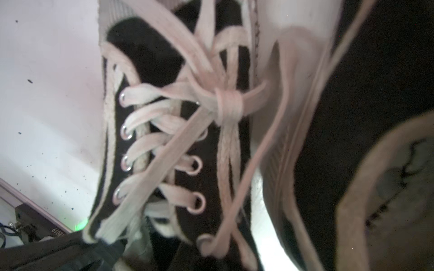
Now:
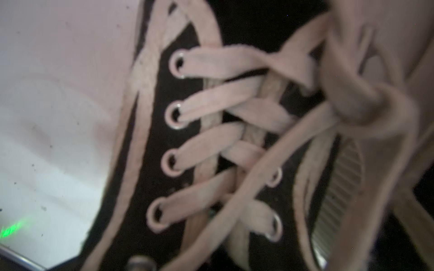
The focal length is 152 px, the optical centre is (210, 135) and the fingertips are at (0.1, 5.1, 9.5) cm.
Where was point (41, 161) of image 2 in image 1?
[89, 173]
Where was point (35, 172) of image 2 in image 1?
[86, 180]
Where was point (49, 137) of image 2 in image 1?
[92, 155]
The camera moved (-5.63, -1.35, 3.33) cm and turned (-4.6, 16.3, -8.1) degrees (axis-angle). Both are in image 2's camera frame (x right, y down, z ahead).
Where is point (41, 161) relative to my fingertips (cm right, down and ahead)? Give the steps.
Same point in image 1: (89, 173)
Lens distortion: small, but non-square pixels can throw off triangulation
Estimated depth ~ 11.0 cm
Right of the camera = (x - centre x) * depth / focal length = (41 - 210) * 11.0 / 152 = -12.2 cm
Down from the camera = (y - centre y) * depth / focal length = (161 - 135) * 11.0 / 152 = 1.9 cm
From the fingertips = (right, down, depth) - fingertips = (-12.2, 1.9, 11.0) - (0.1, 5.1, 9.5) = (-12.3, -3.2, 1.5) cm
Between the fingers? no
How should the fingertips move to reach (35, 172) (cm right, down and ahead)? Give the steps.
Same point in image 1: (86, 180)
Lens distortion: small, but non-square pixels can throw off triangulation
Estimated depth ~ 11.3 cm
Right of the camera ~ -13.0 cm
Down from the camera ~ 2.6 cm
From the fingertips = (right, down, depth) - fingertips = (-13.0, 2.6, 11.3) - (0.1, 5.1, 9.5) = (-13.1, -2.5, 1.8) cm
Between the fingers? no
